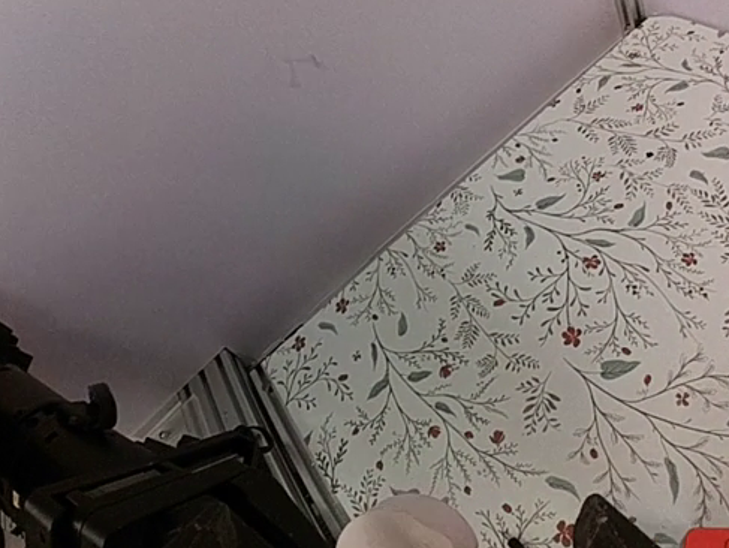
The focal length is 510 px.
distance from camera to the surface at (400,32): 19.7 inches
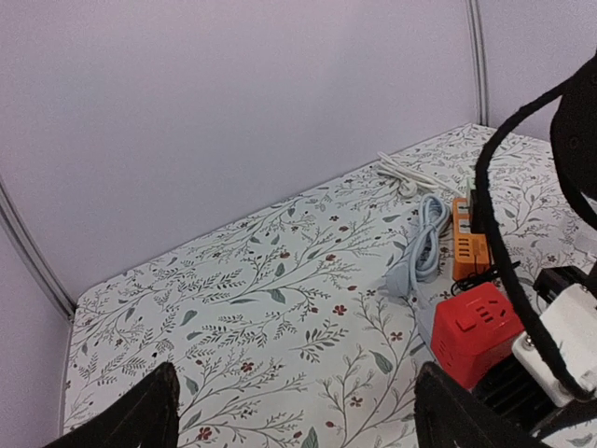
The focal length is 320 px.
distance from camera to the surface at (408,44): 25.5 inches
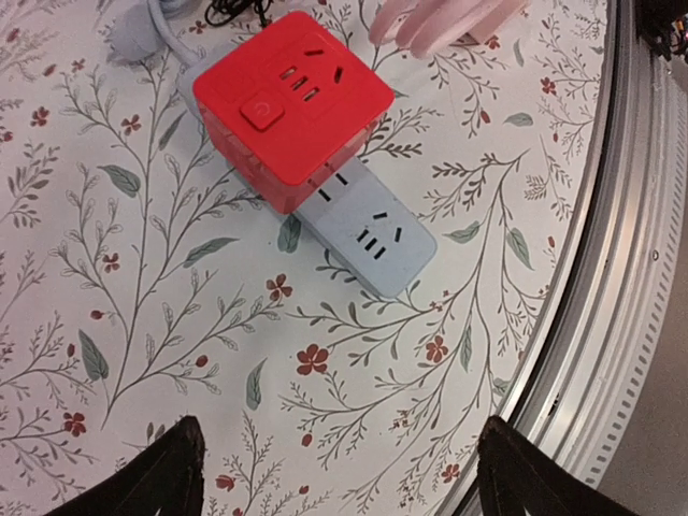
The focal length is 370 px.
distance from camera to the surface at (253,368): 7.8 inches
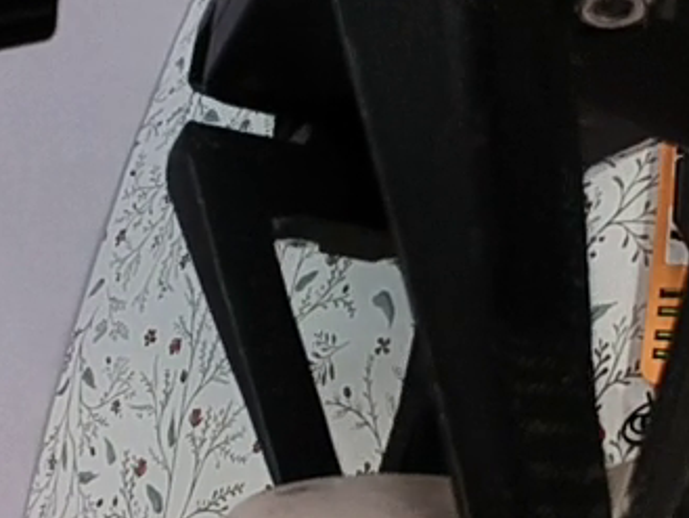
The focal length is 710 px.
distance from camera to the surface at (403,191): 2.2 inches
